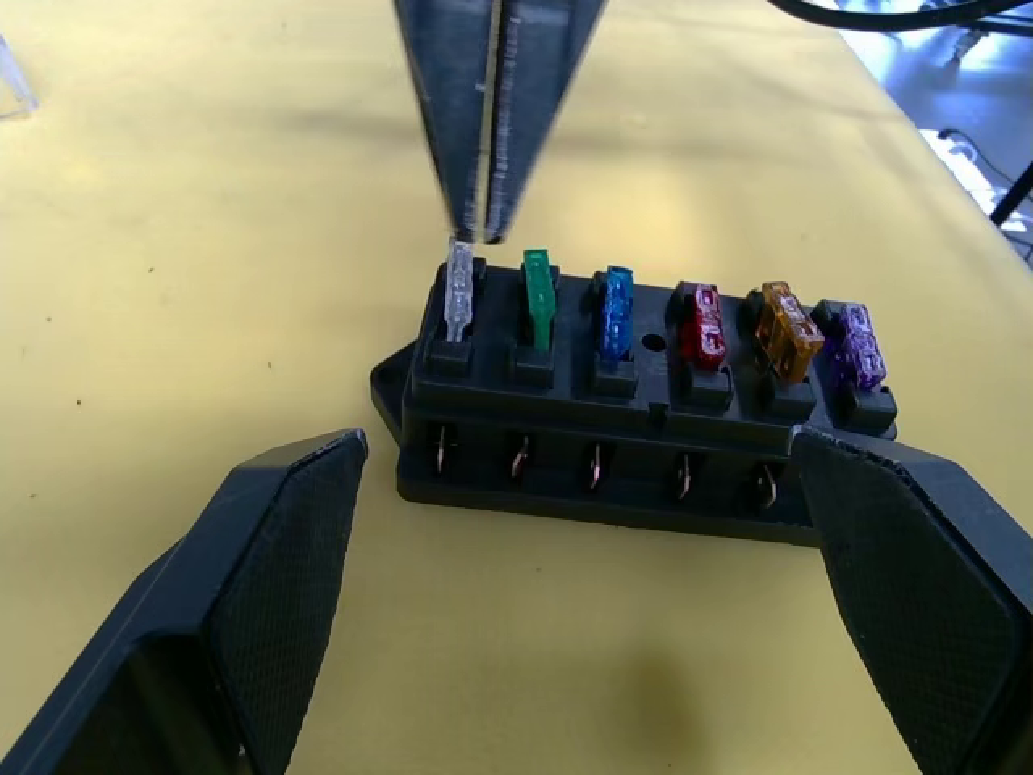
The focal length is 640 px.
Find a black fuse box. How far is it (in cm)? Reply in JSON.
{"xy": [504, 427], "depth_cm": 11.9}
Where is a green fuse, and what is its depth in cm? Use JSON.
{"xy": [536, 259], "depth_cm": 12.3}
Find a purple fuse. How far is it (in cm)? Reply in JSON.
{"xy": [856, 347], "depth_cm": 12.3}
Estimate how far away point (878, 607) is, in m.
0.08
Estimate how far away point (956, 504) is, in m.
0.07
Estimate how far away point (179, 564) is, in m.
0.06
